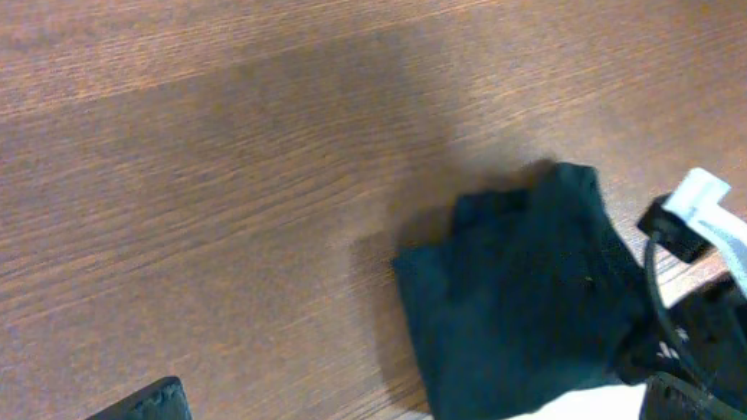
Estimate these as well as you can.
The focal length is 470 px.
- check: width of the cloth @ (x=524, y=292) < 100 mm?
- no
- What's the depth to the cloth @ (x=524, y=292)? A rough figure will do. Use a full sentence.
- The range from the camera to the cloth @ (x=524, y=292) is 0.34 m.
